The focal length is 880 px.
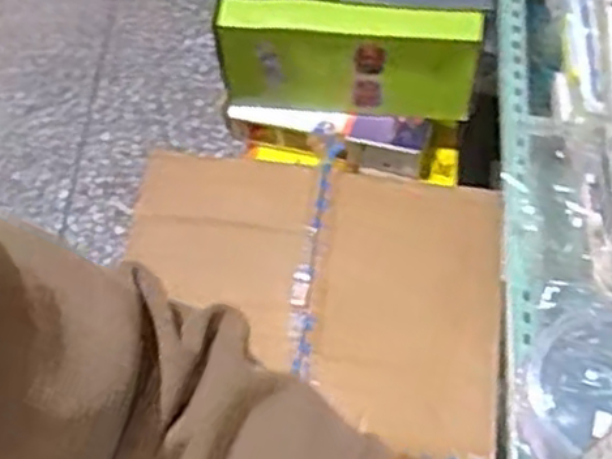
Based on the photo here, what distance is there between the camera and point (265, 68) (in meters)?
1.210

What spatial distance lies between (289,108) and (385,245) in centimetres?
28.3

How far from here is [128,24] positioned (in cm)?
171.3

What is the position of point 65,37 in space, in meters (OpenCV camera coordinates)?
(-0.458, -0.367, 1.706)

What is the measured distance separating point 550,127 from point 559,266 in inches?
8.62

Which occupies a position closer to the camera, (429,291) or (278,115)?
(429,291)

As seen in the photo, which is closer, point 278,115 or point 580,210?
point 580,210

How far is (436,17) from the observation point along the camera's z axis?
1108 mm

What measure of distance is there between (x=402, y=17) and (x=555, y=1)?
0.610ft

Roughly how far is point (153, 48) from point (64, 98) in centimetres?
19.0

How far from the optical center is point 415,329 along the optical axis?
1.045 meters

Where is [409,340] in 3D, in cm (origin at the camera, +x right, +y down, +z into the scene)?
(12.2, 13.2, 104.4)

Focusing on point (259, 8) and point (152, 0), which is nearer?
point (259, 8)

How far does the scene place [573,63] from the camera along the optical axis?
0.863m

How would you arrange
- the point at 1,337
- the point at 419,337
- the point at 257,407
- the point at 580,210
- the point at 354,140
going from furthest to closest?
the point at 354,140 > the point at 419,337 > the point at 580,210 > the point at 257,407 > the point at 1,337

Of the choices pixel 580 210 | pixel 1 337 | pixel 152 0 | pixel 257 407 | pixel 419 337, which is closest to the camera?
pixel 1 337

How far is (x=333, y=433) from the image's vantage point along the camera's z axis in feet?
1.146

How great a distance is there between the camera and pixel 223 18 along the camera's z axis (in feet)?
3.743

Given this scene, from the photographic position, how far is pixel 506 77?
3.578 ft

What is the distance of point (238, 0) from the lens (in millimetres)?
1130

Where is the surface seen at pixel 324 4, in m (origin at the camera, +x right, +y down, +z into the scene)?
(0.023, -0.285, 1.128)

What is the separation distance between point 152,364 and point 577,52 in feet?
2.217

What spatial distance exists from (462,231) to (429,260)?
0.054 m
